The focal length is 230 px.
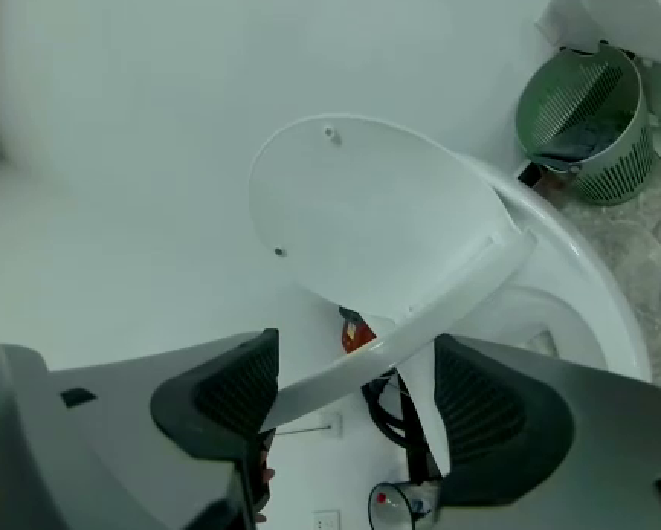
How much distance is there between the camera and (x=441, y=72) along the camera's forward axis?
0.402 metres

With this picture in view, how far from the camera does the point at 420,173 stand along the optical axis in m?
0.275

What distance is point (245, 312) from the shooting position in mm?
917

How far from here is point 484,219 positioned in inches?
11.53

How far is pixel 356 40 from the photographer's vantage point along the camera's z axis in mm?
370

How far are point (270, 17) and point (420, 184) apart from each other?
519 mm

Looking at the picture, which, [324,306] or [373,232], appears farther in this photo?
[324,306]

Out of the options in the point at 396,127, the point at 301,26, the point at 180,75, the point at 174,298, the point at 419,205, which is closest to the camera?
the point at 396,127

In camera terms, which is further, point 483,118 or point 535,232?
point 483,118

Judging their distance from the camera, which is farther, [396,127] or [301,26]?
[301,26]

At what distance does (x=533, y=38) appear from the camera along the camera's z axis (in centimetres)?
27.7

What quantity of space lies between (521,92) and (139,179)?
1295mm

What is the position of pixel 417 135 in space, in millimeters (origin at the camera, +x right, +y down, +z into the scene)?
(104, -154, 236)

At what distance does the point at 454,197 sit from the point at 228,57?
2.009 feet

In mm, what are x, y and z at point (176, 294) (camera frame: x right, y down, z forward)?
(-597, 130, 830)

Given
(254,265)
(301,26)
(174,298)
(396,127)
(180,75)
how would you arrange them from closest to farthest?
1. (396,127)
2. (301,26)
3. (180,75)
4. (174,298)
5. (254,265)

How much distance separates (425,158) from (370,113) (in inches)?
14.03

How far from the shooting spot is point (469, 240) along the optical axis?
32.9cm

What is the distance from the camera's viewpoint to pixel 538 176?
1.918ft

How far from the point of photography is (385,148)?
0.264 m

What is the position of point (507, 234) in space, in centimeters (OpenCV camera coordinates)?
(26.6, -3.7, 29.0)

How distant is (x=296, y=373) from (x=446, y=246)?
0.754 meters

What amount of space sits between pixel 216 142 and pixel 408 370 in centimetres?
77.7
